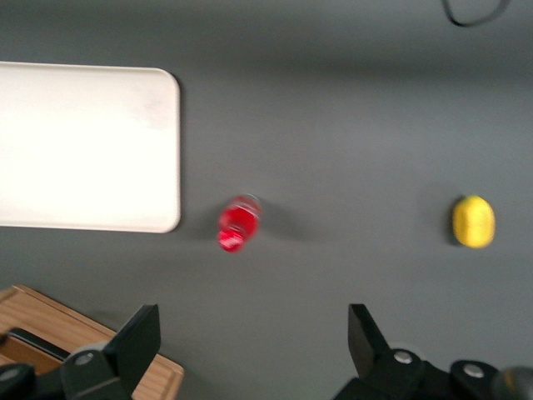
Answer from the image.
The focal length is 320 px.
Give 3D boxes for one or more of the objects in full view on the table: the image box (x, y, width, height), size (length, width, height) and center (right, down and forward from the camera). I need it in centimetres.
red bottle: [217, 194, 44, 58], [4.7, 4.2, 18.4], [-3.5, 2.2, 46.1] cm
yellow lemon: [452, 196, 44, 52], [8.1, 5.4, 4.9], [34.0, 3.3, 53.0] cm

